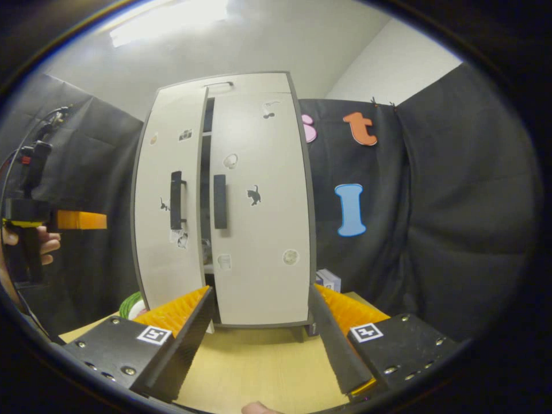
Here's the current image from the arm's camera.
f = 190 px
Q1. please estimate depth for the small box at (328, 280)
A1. 53.6 cm

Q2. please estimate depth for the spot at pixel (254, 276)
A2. 43.0 cm

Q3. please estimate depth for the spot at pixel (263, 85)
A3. 53.1 cm

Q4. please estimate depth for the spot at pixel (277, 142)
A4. 48.4 cm

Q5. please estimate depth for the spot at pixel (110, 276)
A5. 53.8 cm

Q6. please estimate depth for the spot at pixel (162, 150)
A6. 44.6 cm

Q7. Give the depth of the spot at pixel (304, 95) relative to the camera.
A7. 212.2 cm

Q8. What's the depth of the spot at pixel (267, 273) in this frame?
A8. 43.3 cm

